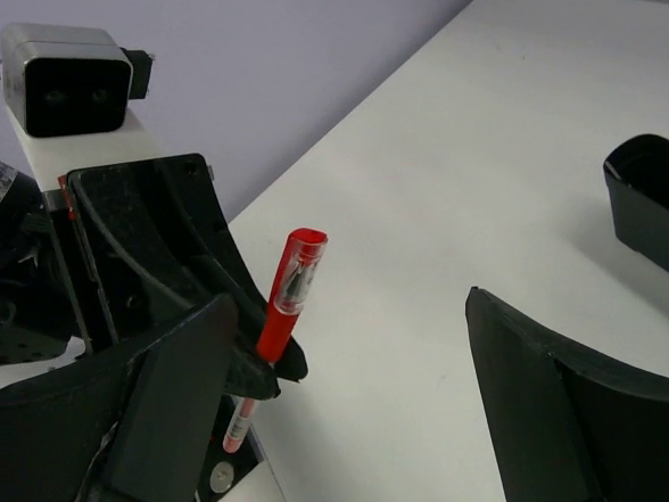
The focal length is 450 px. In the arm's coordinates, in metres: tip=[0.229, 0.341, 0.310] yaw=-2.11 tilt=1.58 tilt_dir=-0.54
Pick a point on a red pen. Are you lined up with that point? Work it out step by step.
Red pen: at (304, 245)
Where the gripper would land if lowered vertically: (523, 480)
Gap right in the image ≈ -0.006 m
Gap up in the image ≈ 0.013 m
Image right, in the arm's axes = (cos(yaw), sin(yaw)) = (cos(-2.11), sin(-2.11)) = (-0.513, -0.858)
Image up, in the arm's axes = (-sin(yaw), cos(yaw)) = (0.858, -0.513)
Move = gap right × image right + gap up × image up = -0.006 × (-0.513, -0.858) + 0.013 × (0.858, -0.513) = (0.014, -0.002) m
Target = tip + move = (0.229, 0.341) + (0.014, -0.002) = (0.243, 0.339) m
Length of the move = √(0.014² + (-0.002)²) = 0.014 m
Lined up (within 0.02 m)? 0.014 < 0.02, so yes
